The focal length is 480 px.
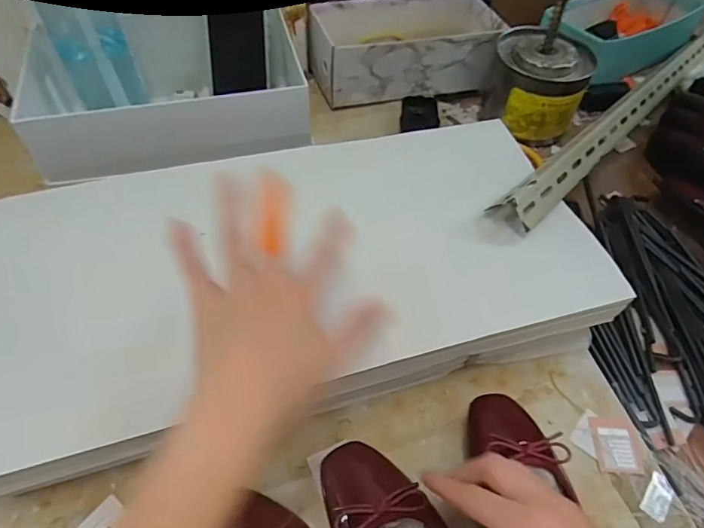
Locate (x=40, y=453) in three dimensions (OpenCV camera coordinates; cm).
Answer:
(-22.3, 13.6, 35.3)

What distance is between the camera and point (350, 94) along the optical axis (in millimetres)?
671

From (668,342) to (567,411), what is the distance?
0.518ft

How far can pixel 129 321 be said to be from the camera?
399 millimetres

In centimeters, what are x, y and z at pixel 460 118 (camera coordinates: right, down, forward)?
(16.5, -22.1, 73.1)

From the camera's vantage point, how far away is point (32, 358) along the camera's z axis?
1.208 ft

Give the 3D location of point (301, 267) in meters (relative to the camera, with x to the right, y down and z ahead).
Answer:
(-0.034, 0.002, 0.324)

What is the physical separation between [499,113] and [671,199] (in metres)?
0.259

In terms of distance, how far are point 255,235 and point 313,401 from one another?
0.385ft

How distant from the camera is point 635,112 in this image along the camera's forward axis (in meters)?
0.605

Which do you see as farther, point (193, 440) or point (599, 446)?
point (599, 446)

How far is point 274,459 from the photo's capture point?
0.401 metres

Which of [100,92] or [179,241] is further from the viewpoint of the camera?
[100,92]

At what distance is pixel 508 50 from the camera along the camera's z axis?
65.5 centimetres

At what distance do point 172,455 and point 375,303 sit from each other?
15.1 centimetres

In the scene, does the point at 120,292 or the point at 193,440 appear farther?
the point at 120,292

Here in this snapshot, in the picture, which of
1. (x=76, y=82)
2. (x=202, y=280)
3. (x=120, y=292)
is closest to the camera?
(x=202, y=280)

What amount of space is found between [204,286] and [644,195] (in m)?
0.624

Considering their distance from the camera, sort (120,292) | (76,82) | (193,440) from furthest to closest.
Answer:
(76,82)
(120,292)
(193,440)

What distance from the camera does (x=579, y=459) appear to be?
0.415 meters

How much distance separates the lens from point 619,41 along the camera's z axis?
29.81 inches

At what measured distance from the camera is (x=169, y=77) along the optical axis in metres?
0.669

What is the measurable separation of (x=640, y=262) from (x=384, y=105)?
396mm
